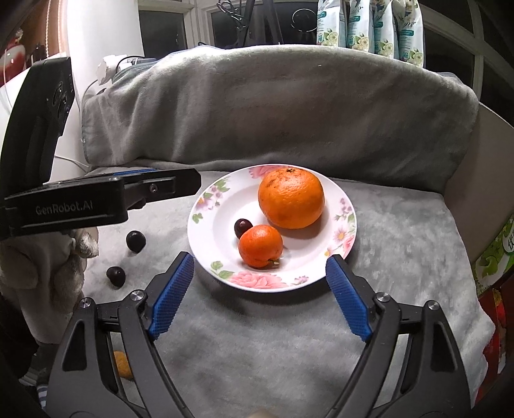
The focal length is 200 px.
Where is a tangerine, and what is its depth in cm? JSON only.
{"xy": [291, 198], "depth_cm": 18.4}
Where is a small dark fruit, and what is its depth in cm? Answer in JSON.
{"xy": [136, 241], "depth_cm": 20.9}
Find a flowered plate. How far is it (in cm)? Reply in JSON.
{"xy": [229, 199], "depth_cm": 24.7}
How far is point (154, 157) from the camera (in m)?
0.37
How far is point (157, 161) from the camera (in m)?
0.37
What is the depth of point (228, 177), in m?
0.26
